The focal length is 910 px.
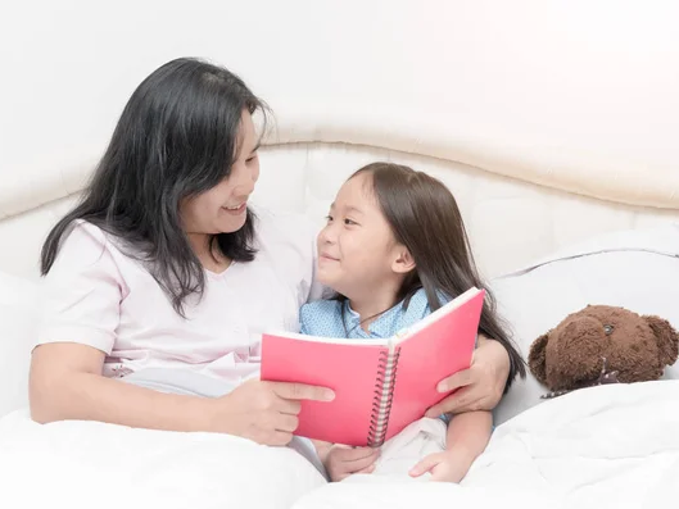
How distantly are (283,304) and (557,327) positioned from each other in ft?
1.29

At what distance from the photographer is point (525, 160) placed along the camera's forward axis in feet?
5.18

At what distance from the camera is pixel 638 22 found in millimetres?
1615

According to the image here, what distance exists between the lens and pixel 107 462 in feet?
3.09

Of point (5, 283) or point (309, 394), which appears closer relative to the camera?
point (309, 394)

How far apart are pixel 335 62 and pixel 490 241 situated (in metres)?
0.44

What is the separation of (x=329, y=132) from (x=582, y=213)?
18.5 inches

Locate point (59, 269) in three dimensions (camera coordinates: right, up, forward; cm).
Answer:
(-37, -2, 120)

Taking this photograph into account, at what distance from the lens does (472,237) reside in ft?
5.27

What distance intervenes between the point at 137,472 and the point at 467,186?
0.89 m

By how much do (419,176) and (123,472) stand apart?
648 mm

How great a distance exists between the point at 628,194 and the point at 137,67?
91 cm

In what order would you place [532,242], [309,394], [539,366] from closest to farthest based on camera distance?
1. [309,394]
2. [539,366]
3. [532,242]

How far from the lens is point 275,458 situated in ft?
3.34

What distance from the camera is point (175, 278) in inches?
49.1

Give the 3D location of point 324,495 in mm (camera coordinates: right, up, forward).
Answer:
(-16, -244, 920)

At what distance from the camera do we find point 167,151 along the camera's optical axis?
4.01ft

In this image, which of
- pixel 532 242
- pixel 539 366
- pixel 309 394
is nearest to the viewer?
pixel 309 394

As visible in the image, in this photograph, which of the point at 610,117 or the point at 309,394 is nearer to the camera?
the point at 309,394

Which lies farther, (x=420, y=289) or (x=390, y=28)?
(x=390, y=28)

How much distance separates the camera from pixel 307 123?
1.63 metres

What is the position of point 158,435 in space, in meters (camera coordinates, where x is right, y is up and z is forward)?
(-0.20, -0.20, 1.03)

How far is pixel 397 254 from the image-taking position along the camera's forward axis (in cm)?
132
